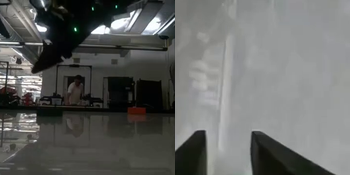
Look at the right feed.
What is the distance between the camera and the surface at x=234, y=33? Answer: ~27.1 centimetres.
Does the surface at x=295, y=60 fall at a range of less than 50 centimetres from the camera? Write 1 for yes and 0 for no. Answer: 1
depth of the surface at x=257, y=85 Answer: ~25.3 centimetres.
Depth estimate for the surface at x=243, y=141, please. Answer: ~22.1 centimetres.
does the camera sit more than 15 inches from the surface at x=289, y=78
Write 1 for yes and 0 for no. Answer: 0
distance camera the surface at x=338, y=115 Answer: ~27.8 centimetres.
